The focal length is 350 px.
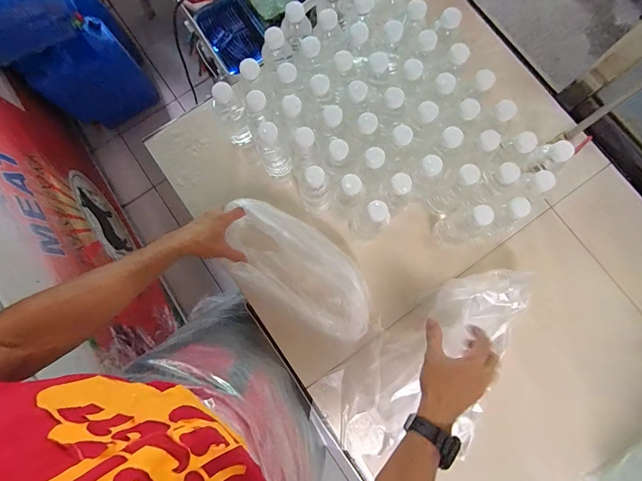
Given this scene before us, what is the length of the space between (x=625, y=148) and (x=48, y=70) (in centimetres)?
168.4

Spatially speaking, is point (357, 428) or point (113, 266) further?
point (357, 428)

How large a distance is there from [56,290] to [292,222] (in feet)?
1.133

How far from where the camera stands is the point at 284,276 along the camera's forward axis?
0.614 m

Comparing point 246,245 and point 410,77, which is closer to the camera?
point 410,77

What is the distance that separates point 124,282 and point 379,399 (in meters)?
0.467

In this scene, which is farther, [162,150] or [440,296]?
[162,150]

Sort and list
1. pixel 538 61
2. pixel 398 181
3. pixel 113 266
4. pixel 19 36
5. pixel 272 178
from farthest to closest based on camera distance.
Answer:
pixel 538 61, pixel 19 36, pixel 272 178, pixel 398 181, pixel 113 266

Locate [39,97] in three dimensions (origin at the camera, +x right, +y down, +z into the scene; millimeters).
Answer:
(-1003, -509, 1231)

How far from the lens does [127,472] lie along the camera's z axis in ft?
0.757

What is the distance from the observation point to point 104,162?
1515 mm

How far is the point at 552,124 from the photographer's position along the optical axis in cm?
74.5

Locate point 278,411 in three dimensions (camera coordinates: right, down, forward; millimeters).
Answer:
(-62, 249, 503)

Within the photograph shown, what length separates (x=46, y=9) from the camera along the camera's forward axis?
43.31 inches

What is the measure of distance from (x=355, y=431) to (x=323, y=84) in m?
0.609

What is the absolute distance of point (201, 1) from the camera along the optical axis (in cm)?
89.2

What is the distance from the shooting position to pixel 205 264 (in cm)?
130.2

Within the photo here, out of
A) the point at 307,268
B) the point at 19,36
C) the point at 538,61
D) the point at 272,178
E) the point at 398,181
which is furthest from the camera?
the point at 538,61

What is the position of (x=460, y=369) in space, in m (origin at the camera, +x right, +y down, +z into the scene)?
(0.193, 0.179, 0.479)

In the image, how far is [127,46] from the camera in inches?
54.58

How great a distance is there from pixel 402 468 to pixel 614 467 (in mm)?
487

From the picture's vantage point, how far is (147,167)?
153.6 centimetres

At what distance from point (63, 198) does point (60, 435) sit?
102.3cm
